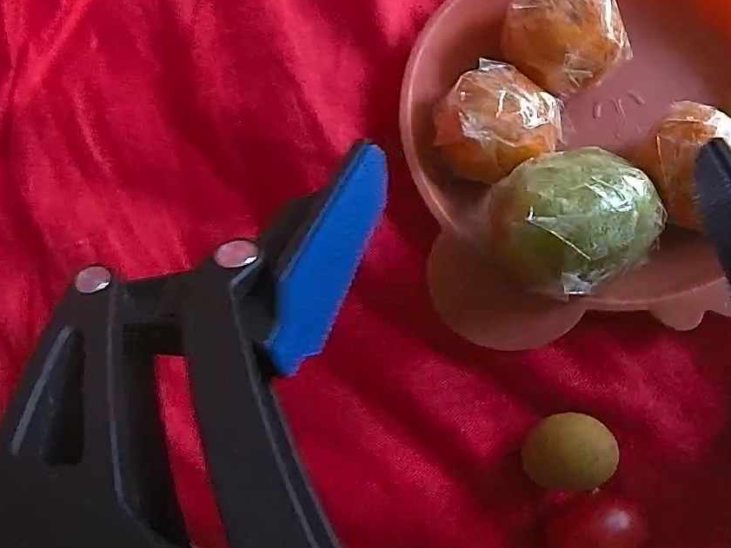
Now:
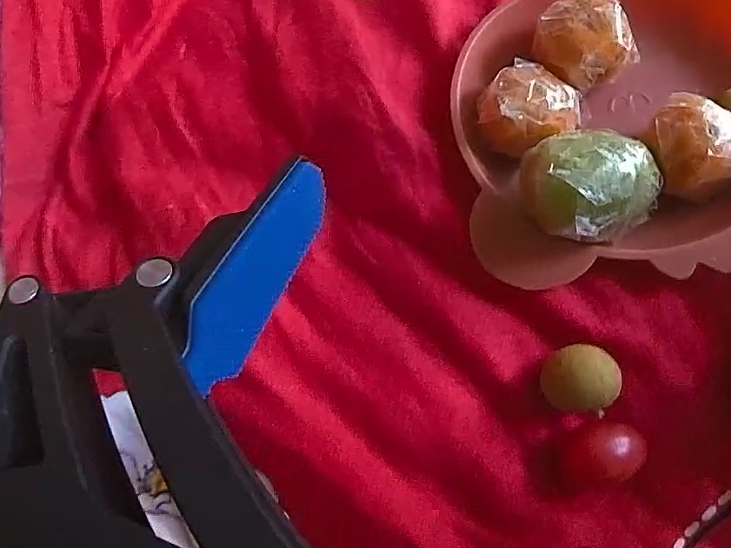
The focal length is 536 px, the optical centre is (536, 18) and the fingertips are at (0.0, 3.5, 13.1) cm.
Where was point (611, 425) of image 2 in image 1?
[607, 501]
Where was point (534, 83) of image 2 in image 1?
[506, 93]
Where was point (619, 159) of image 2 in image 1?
[615, 196]
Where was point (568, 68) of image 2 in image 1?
[546, 70]
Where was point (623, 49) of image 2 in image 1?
[614, 45]
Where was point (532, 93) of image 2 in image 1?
[502, 106]
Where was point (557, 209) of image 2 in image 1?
[538, 259]
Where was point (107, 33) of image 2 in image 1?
[10, 29]
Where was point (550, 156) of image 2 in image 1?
[529, 196]
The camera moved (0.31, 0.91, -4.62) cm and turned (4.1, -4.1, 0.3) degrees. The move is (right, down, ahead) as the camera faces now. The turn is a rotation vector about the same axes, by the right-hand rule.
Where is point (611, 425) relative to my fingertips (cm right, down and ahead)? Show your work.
In image 1: (607, 501)
Lens distortion: too large to triangulate
Depth ≈ 13.8 cm
Right of the camera ≈ 2.5 cm
Down from the camera ≈ 13.4 cm
From the fingertips = (right, down, depth) - fingertips = (2.5, 13.4, 13.8) - (0.0, 3.5, 13.1) = (2.5, 9.9, 0.7) cm
Between the fingers? no
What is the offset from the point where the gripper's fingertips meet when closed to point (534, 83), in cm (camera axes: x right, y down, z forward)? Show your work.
In image 1: (506, 93)
Lens distortion: small
With the camera's turn undone = (506, 93) rotated by (-4.1, 4.1, -0.3) degrees = (545, 133)
Disparity in y = 133 - 83 = 50 px
Pixels from centre = 133 - 18 = 115 px
Depth = (focal length × move down - pixels from centre × move ahead) / disparity = (536 × 0.91 - 115 × (-4.62)) / 50 = (487.76 - (-531.3)) / 50 = 1019.06 / 50 = 20.4 cm
Right of the camera = (x - centre x) × depth / focal length = (534 - 536) × 20.4 / 536 = -0.1 cm
Down from the camera = (y - centre y) × depth / focal length = (83 - 18) × 20.4 / 536 = 2.5 cm
From the fingertips = (right, down, depth) - fingertips = (-0.1, 2.5, 20.4) - (0.0, 3.5, 13.1) = (-0.1, -1.0, 7.3) cm
Between the fingers? no
